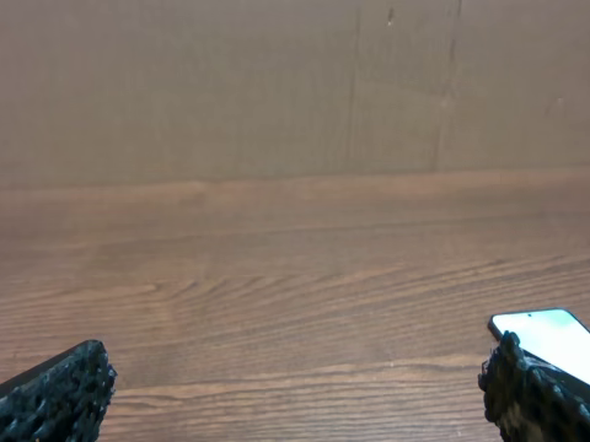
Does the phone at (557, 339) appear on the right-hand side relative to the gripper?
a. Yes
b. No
a
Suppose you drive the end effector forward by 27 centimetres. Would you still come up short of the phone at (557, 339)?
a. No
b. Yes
a
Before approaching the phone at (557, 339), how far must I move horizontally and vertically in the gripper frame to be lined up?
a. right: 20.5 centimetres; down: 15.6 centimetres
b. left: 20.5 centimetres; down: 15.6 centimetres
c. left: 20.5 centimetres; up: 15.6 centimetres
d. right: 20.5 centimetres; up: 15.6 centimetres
a
